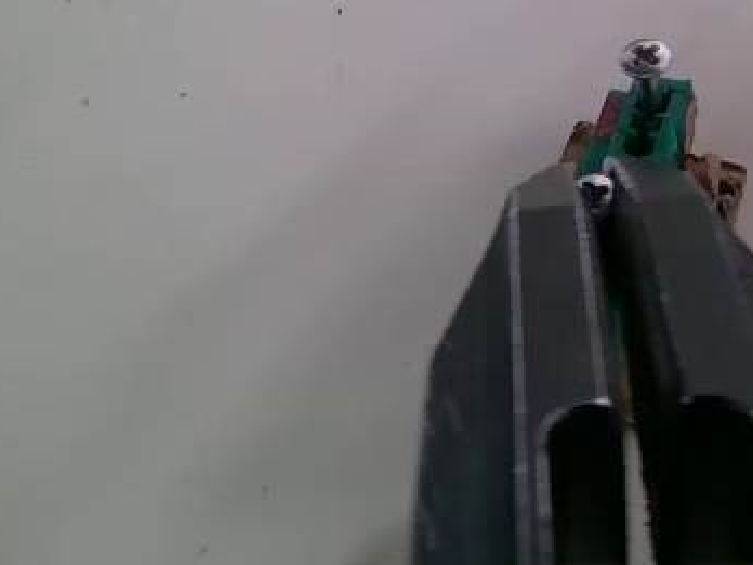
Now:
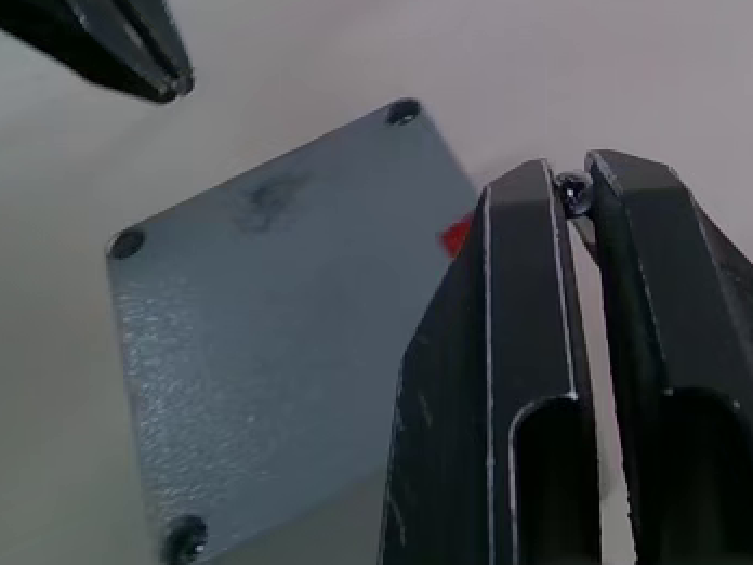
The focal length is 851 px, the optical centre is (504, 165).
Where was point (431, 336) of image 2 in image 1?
on the gripper
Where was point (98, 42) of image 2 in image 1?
moved
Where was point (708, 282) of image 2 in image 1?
on the gripper
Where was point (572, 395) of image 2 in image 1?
on the gripper
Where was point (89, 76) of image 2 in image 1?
out of view
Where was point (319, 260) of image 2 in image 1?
out of view
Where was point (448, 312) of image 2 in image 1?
on the gripper
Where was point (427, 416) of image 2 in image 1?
on the gripper
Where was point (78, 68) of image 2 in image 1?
out of view
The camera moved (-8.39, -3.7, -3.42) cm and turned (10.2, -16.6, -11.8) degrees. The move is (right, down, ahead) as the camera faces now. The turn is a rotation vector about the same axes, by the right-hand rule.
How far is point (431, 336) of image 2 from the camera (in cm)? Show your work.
Match in image 1: it moves with the camera, so can't triangulate
Estimated depth ~ 7.3 cm
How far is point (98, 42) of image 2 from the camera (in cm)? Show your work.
Match in image 1: it moved, so can't triangulate
Estimated depth ~ 15.0 cm
